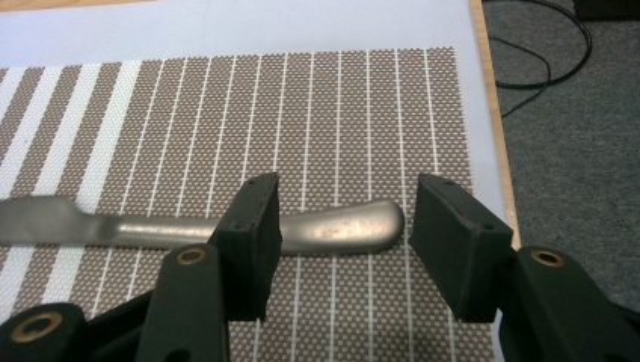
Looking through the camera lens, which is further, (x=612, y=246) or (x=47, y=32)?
(x=612, y=246)

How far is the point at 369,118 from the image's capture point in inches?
5.46

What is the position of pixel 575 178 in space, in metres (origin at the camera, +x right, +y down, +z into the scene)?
(0.623, -0.007, 0.787)

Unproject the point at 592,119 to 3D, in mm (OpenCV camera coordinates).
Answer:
(705, -159, 836)

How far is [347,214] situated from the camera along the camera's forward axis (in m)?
0.12

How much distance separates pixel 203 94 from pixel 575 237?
881 millimetres

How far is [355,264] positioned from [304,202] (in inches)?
1.20

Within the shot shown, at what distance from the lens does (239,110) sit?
0.15 m

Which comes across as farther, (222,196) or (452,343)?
(222,196)

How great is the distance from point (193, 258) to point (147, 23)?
0.545 ft

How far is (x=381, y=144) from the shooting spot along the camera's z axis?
0.438 feet

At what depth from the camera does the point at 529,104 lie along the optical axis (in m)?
0.88

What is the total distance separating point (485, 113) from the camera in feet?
0.44

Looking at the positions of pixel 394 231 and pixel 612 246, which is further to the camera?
pixel 612 246

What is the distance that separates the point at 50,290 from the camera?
4.99 inches

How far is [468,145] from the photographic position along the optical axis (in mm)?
129

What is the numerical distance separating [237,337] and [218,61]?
12.5 centimetres

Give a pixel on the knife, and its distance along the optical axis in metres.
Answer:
(190,233), 0.122 metres
